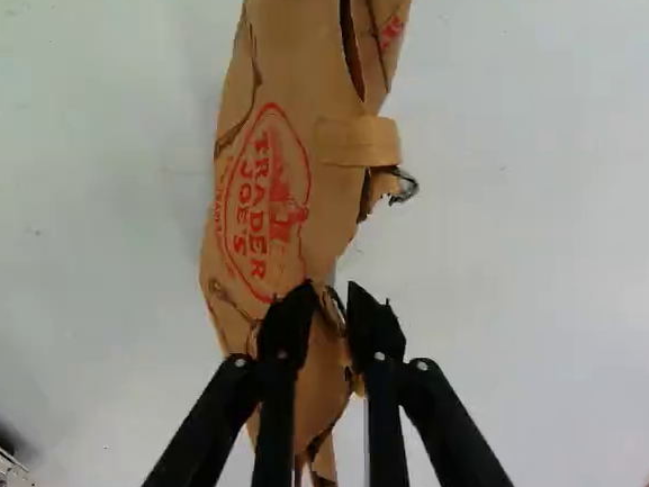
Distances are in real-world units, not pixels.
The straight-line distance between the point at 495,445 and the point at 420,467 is 21.8 centimeters.
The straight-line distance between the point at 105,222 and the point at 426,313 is 57.9 centimeters.
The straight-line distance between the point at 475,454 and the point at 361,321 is 7.6 centimeters.
